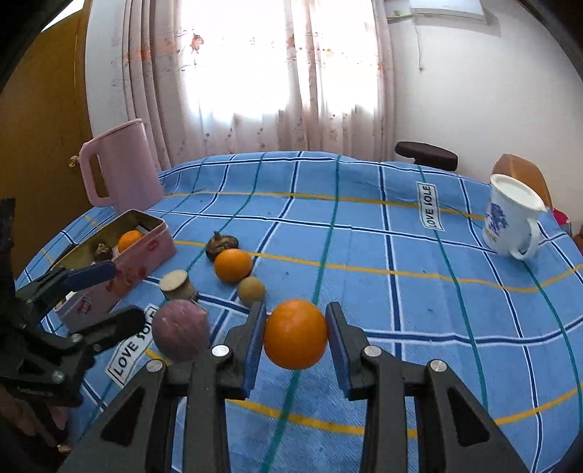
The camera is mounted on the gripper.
<question>Find the distance between the surface at (224, 127) and the camera. [millimeters] Reply in plain English.</question>
<answer>The depth is 1043 mm.</answer>
<question>Depth check: is the dark stool at (426, 155) in front of the pink jug at (122, 165) from the camera's point of view? Answer yes or no.</question>
<answer>no</answer>
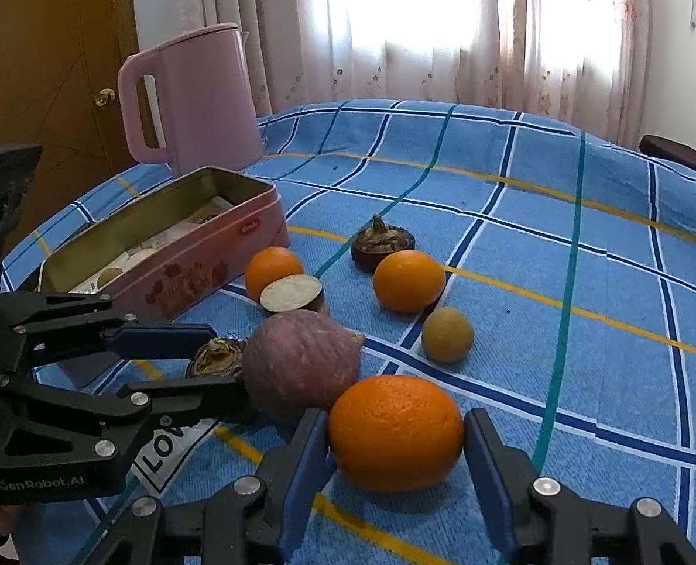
<question>Find the distance between the pink kettle at (189, 96) and the camera. [millimeters] Reply in plain English.</question>
<answer>The depth is 392 mm.</answer>
<question>Depth check: is the surface at (285, 138) in front of the surface at (398, 319) from the camera's point of view? Answer yes or no.</question>
<answer>no</answer>
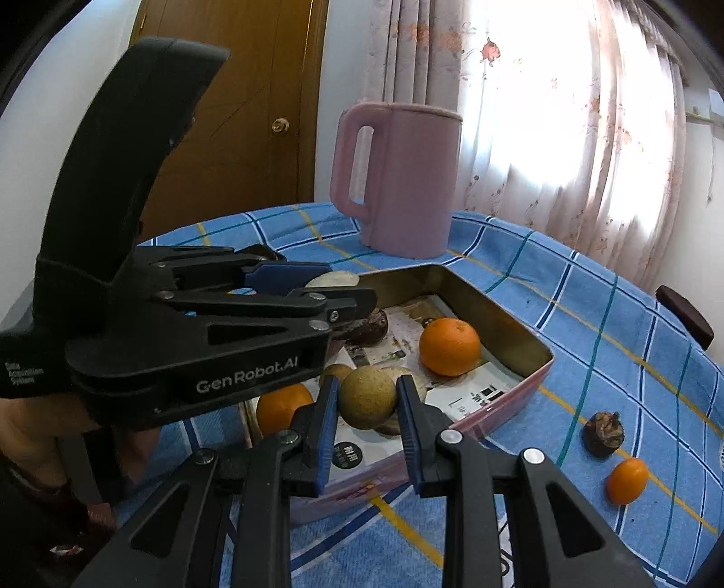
<question>Find the distance between the surface at (512, 246) and the camera. [millimeters] Reply in plain English.</question>
<answer>The depth is 366 mm.</answer>
<question>Depth check: is the surface at (520, 400) in front of the tan round fruit at (368, 404) from the camera's point of view? Answer yes or no.</question>
<answer>no</answer>
